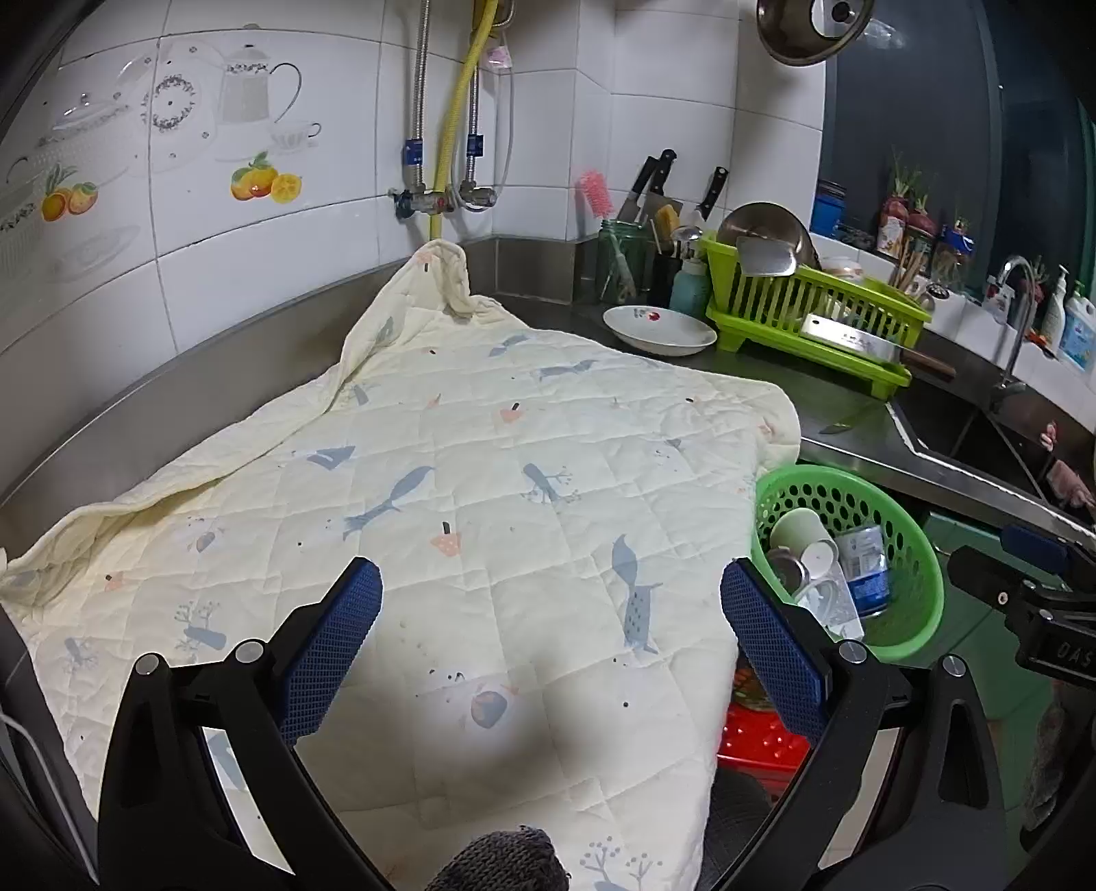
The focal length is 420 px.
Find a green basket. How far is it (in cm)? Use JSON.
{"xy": [847, 502], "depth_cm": 44.9}
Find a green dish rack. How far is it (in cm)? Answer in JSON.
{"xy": [762, 310], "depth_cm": 59.3}
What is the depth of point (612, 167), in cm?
81.9
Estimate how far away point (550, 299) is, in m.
0.805
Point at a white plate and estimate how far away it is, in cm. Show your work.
Pixel: (652, 329)
Endpoints: (603, 317), (711, 344)
Apparent size = √((711 - 603)² + (344 - 317)²) = 111 px
Actual size ≈ 17.8 cm
Depth = focal length · actual size / apparent size = 420 · 17.8 / 111 = 67.4 cm
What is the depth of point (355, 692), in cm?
19.3
